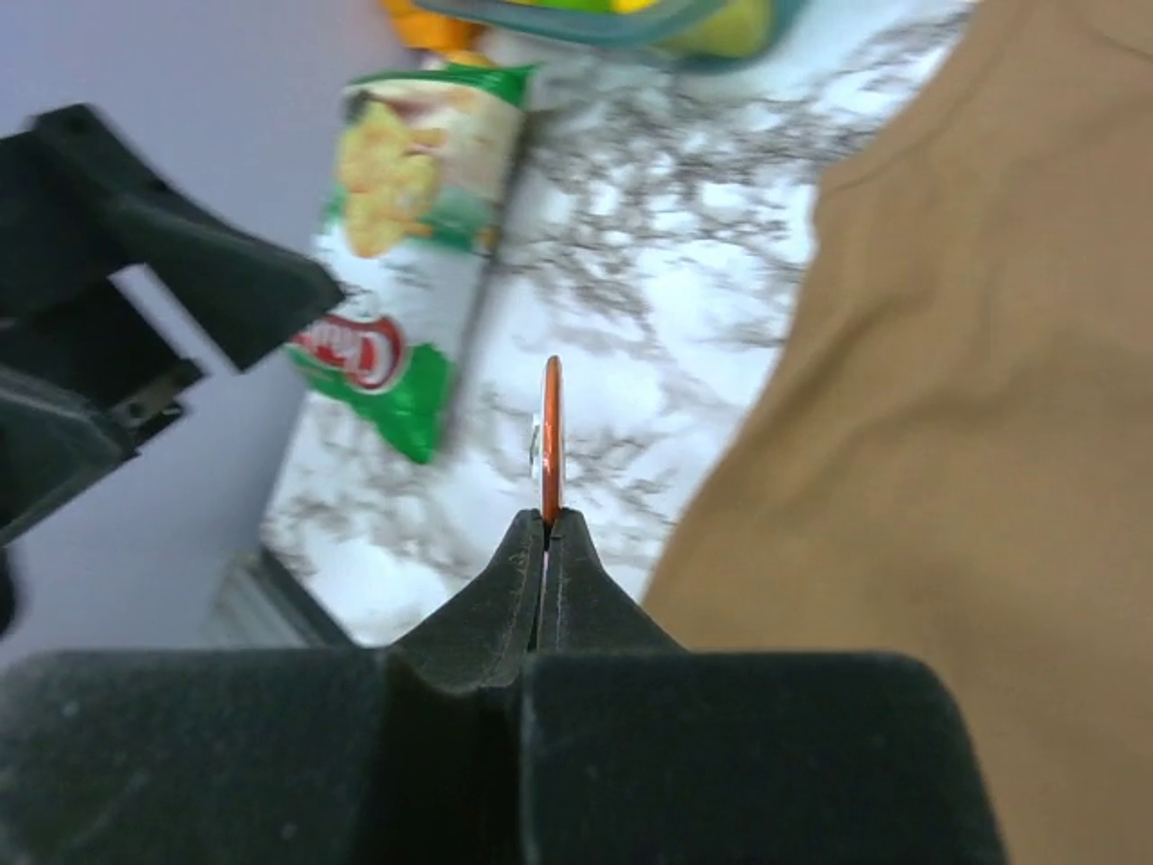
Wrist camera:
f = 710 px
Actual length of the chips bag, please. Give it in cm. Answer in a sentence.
From one end to the other, the chips bag is roughly 24.3 centimetres.
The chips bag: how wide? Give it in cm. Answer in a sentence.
The physical width of the chips bag comes out to 11.6 centimetres.
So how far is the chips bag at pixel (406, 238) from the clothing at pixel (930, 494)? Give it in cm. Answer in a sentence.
The straight-line distance between the chips bag at pixel (406, 238) and the clothing at pixel (930, 494) is 34.1 centimetres.
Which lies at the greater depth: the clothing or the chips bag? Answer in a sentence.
In this photo, of the clothing and the chips bag, the more distant one is the chips bag.
